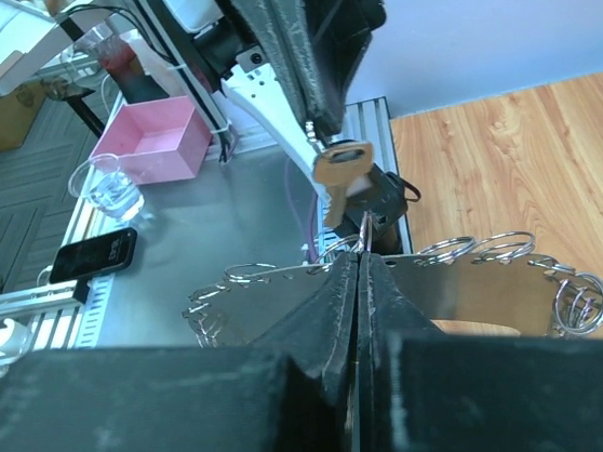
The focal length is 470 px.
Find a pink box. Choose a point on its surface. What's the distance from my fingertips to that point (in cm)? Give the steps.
Where the fingertips would meet: at (339, 264), depth ≈ 14.9 cm
Pink box: at (158, 134), depth ≈ 91.2 cm
Ahead = object depth - fingertip depth = 91.2 - 14.9 = 76.3 cm
Right of the fingertips ≈ -38.9 cm
Down from the fingertips ≈ -16.3 cm
Straight-line distance = sqrt(ahead^2 + right^2 + down^2) = sqrt(76.3^2 + (-38.9)^2 + (-16.3)^2) = 87.2 cm
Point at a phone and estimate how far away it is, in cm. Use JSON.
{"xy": [97, 256], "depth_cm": 74.3}
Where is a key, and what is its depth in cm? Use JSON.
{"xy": [342, 164], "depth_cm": 16.9}
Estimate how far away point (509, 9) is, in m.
0.71
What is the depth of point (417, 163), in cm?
72.5
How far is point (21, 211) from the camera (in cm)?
222.2
